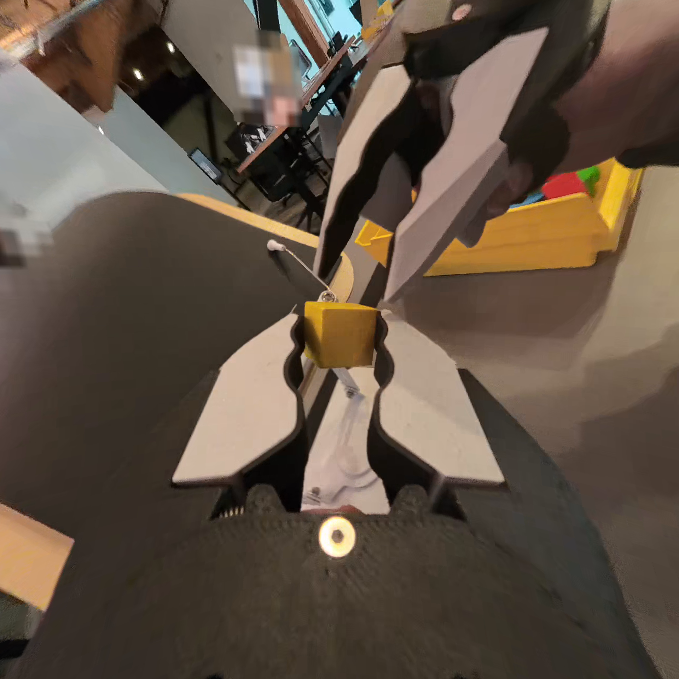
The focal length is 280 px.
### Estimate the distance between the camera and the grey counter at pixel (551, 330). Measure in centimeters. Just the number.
28.9

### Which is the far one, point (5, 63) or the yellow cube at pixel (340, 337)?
point (5, 63)

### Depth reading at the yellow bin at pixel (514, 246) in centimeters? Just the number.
31.4

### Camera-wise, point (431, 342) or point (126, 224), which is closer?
point (431, 342)

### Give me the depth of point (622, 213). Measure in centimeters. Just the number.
26.6

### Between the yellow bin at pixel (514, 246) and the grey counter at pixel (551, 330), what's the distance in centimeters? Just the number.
10.0

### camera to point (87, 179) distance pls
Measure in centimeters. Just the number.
343.3

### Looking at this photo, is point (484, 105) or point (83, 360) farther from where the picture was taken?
point (83, 360)

